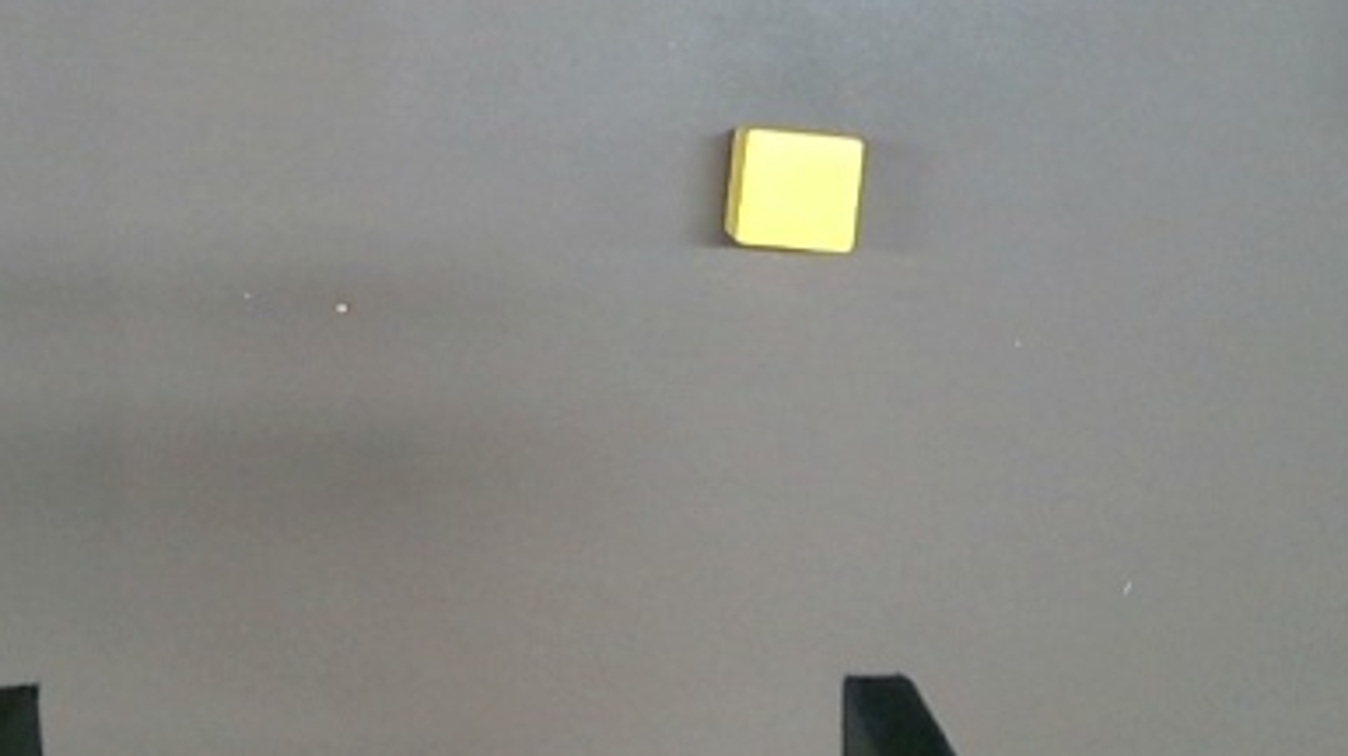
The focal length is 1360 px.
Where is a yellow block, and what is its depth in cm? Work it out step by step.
Location: (793, 180)
Opposite edges: (729, 185), (858, 195)
Span in pixels = √((858 - 729)² + (195 - 185)²) = 129 px
Physical span ≈ 5.4 cm
Depth = focal length × physical span / span in pixels = 1360 × 5.4 / 129 = 56.9 cm
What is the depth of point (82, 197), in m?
0.635
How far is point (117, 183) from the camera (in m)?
0.633
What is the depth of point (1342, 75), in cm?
60.6
